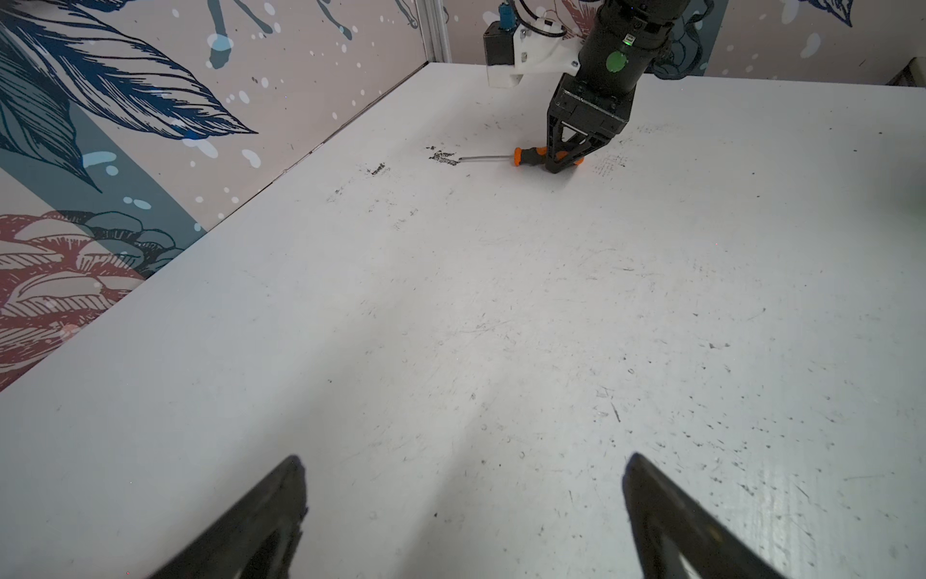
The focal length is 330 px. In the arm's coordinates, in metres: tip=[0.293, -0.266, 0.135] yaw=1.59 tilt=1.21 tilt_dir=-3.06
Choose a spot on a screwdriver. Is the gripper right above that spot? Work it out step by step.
Screwdriver: at (532, 155)
Where the gripper would land: (495, 533)
Error right in the image ≈ 0.075 m
Error up in the image ≈ 0.339 m
Image right, in the arm's axes = (cos(yaw), sin(yaw)) = (cos(1.59), sin(1.59)) = (-0.019, 1.000)
Image up, in the arm's axes = (-sin(yaw), cos(yaw)) = (-1.000, -0.019)
Move = error right × image right + error up × image up = 0.075 × (-0.019, 1.000) + 0.339 × (-1.000, -0.019) = (-0.340, 0.069) m
Target = tip + move = (0.293, -0.266) + (-0.340, 0.069) = (-0.047, -0.197) m
Distance to move = √((-0.340)² + 0.069²) = 0.347 m
Lined up (within 0.02 m)? 0.347 ≥ 0.02, so no
